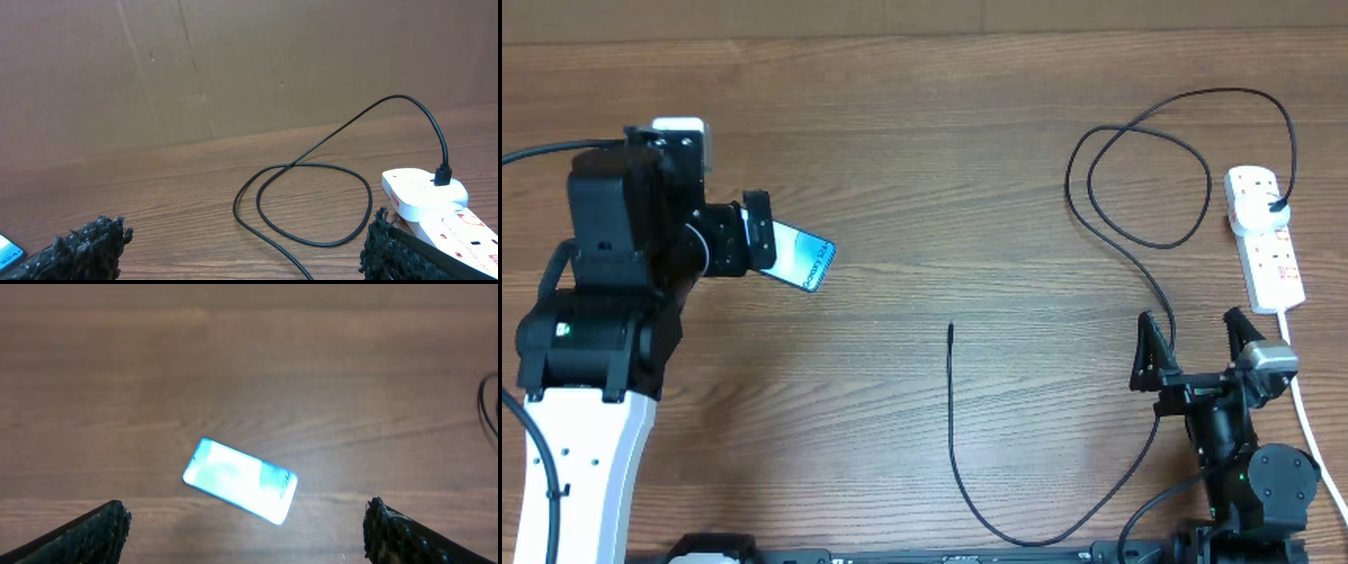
Along the line the hand is pointing, how far ahead of the fingertips does the socket at [431, 206] lie (millimeters)? 140
The socket at [431, 206] sits on which side of the fingers, left or right? right
